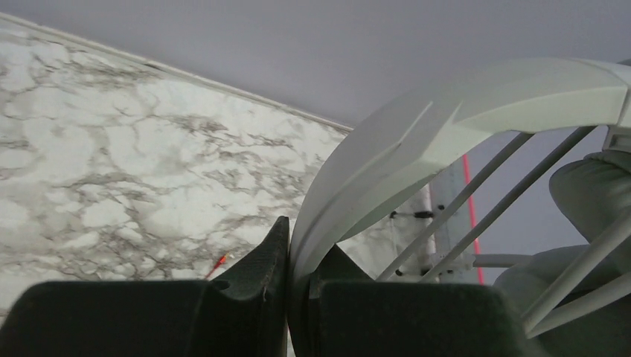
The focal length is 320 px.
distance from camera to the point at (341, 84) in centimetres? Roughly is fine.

63cm

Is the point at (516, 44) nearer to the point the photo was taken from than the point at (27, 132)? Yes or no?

No

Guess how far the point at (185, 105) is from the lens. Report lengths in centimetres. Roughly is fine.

57cm

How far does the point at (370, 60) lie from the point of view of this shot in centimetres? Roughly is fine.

56cm

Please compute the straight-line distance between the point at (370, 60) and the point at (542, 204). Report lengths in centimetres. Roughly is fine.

58cm

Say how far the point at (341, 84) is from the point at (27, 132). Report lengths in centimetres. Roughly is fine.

50cm

